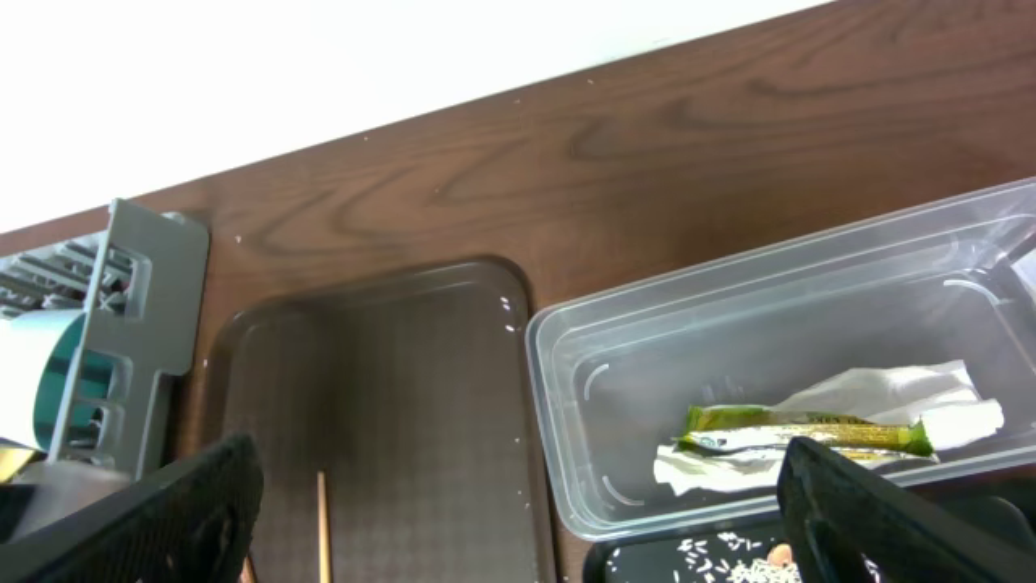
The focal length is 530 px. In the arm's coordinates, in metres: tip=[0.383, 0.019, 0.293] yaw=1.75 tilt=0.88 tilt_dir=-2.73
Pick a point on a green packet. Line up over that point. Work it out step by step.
Green packet: pixel (729, 429)
Where the gripper would land: (629, 512)
Gap right in the image: about 0.066 m
Gap up in the image: about 0.047 m
Image right, in the arm's axes = (cos(yaw), sin(yaw)) = (cos(1.75), sin(1.75)) = (-0.178, 0.984)
Image up, in the arm's axes = (-sin(yaw), cos(yaw)) = (-0.984, -0.178)
Move = gap right * image right + gap up * image up = 0.066 * (-0.178, 0.984) + 0.047 * (-0.984, -0.178) = (-0.058, 0.057) m
New position = tip + move = (0.383, 0.019) + (-0.058, 0.057) = (0.325, 0.076) m
Distance to move = sqrt((-0.058)^2 + 0.057^2) = 0.081 m
Lined up before moving (within 0.02 m)? 0.081 >= 0.02, so no
